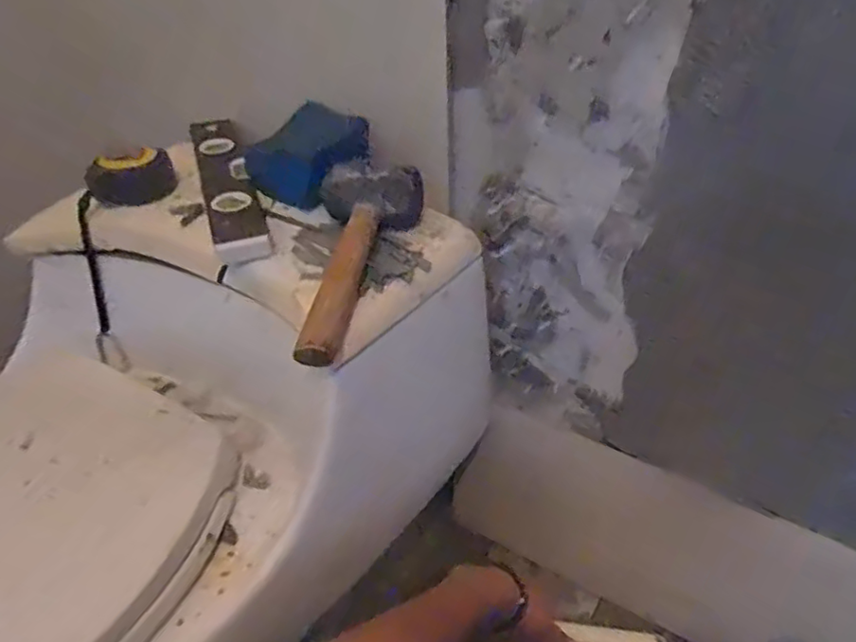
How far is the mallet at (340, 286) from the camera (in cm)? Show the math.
Opposite edges: (365, 162), (331, 365)
Physical size ≈ 18.5 cm
Apparent size = √((365 − 331)² + (365 − 162)²) = 206 px
Focal length ≈ 600 px
Distance = focal length × physical size ÷ apparent size = 600 × 18.5 ÷ 206 = 53.9 cm
